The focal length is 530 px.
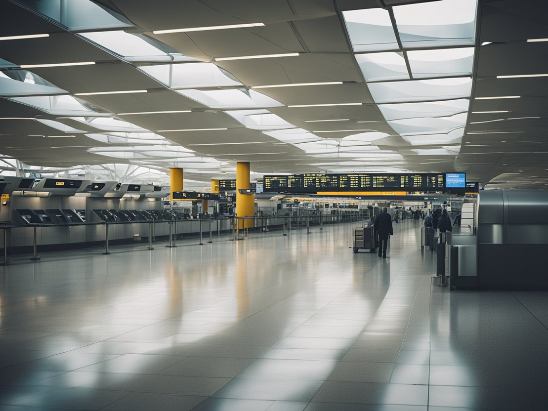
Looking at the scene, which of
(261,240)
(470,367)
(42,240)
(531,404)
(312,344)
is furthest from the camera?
(261,240)

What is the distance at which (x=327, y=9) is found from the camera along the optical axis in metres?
8.67

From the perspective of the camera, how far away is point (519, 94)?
14.3 meters

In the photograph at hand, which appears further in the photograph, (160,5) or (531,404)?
(160,5)

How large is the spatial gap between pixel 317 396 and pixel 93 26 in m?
8.62

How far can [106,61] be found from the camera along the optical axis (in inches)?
481

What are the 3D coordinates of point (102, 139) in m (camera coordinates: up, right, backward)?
(3.34, -8.64, -26.61)

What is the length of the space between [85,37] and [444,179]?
2792cm

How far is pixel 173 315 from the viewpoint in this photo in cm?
707

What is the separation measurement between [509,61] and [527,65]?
22.6 inches

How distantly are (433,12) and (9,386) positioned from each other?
964 centimetres

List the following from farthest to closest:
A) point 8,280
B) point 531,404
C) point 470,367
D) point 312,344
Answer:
point 8,280
point 312,344
point 470,367
point 531,404

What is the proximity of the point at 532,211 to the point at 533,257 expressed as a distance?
2.92 ft

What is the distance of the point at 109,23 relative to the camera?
991 centimetres

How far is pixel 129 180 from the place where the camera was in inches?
2849

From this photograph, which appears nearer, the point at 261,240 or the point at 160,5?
the point at 160,5

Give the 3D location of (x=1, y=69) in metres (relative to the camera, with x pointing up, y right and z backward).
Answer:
(3.31, -6.61, -12.89)

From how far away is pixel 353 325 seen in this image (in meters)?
6.33

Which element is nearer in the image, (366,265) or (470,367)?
(470,367)

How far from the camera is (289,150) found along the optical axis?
95.8ft

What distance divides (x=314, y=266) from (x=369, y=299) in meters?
5.56

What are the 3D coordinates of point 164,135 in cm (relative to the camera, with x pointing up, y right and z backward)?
(308, -479, -2310)

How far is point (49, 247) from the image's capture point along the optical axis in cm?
1868
